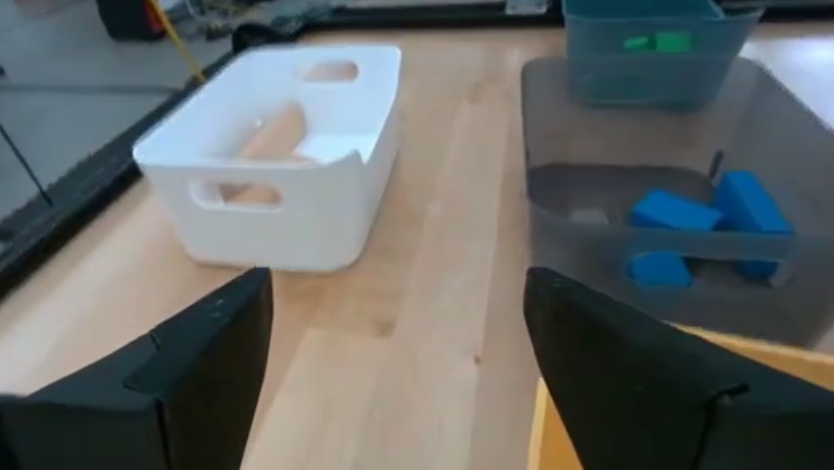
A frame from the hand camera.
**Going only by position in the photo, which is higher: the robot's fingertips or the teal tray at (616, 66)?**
the teal tray at (616, 66)

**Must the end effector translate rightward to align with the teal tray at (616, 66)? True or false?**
true

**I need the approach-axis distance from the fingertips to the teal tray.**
0.261m

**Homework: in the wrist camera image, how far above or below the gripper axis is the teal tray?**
up by 0.029m

